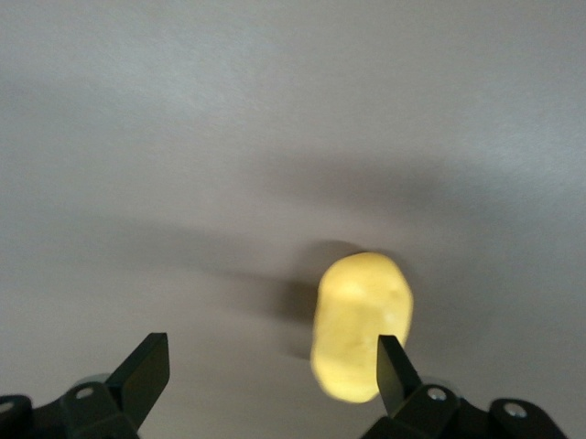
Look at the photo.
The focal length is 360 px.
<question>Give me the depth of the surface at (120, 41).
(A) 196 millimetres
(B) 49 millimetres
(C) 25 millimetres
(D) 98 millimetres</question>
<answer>A</answer>
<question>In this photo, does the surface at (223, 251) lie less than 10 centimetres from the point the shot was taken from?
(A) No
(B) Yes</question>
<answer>A</answer>
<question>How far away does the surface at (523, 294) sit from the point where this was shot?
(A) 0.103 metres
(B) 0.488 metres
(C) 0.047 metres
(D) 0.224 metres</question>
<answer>D</answer>
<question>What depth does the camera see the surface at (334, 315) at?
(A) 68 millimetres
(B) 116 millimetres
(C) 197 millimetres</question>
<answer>C</answer>
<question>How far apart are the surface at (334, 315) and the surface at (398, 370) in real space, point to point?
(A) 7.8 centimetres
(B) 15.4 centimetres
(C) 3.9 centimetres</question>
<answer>A</answer>
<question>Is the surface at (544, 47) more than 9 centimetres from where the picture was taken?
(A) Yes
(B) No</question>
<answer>A</answer>
